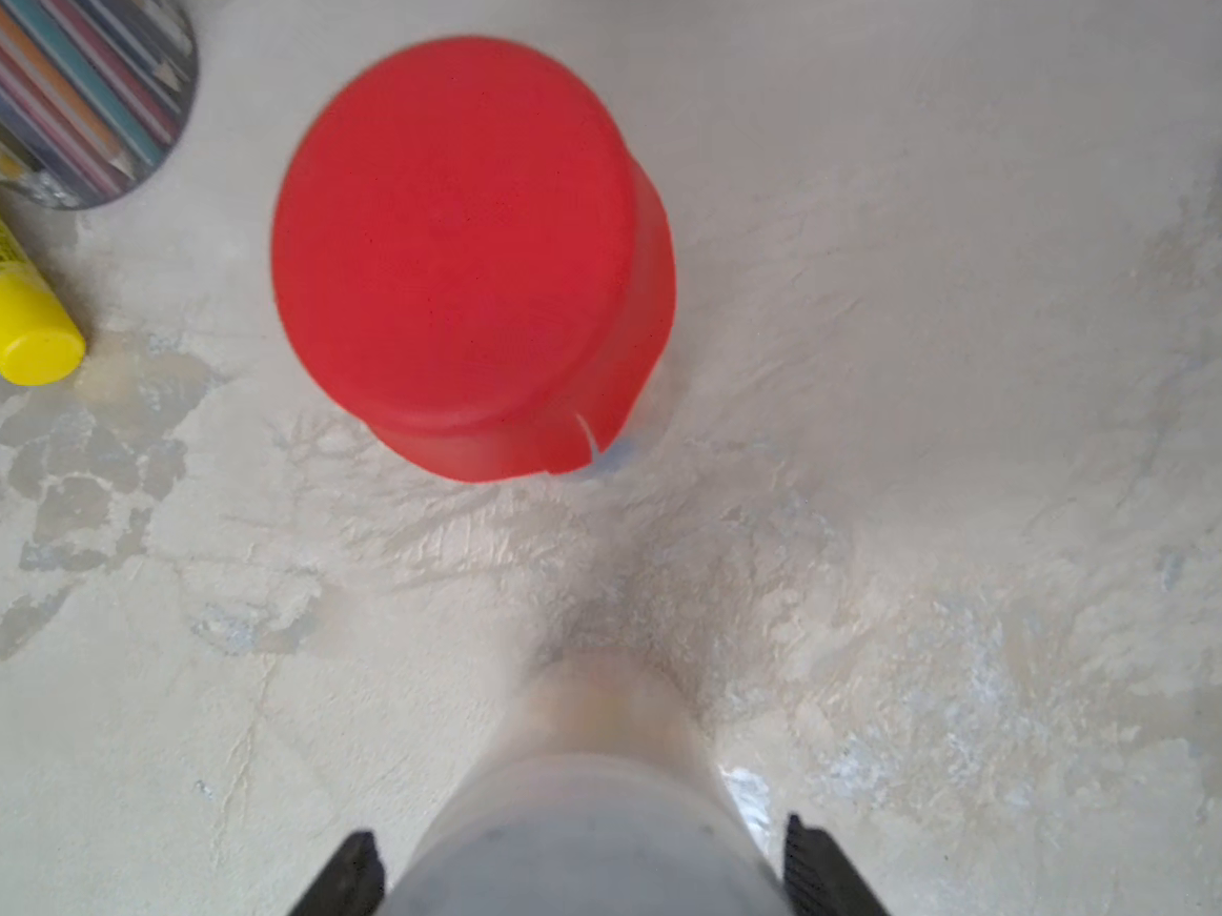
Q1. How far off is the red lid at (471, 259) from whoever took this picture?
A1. 12 centimetres

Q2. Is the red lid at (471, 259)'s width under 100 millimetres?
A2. yes

